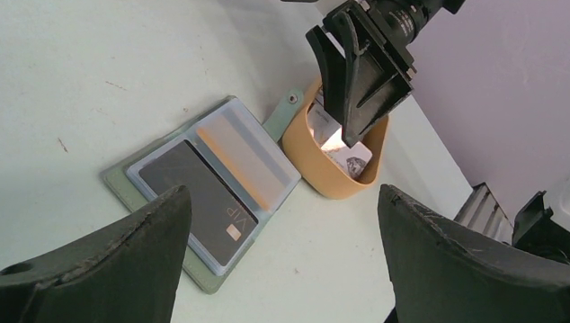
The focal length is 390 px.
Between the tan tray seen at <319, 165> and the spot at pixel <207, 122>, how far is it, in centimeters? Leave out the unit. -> 11.1
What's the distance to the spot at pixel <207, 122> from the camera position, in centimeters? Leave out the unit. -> 31.4
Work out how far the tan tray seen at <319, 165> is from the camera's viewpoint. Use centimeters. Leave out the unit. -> 35.9
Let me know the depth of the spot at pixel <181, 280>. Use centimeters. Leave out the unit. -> 25.0
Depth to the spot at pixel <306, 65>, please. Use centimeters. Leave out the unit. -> 50.0
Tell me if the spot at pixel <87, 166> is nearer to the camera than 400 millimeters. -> Yes
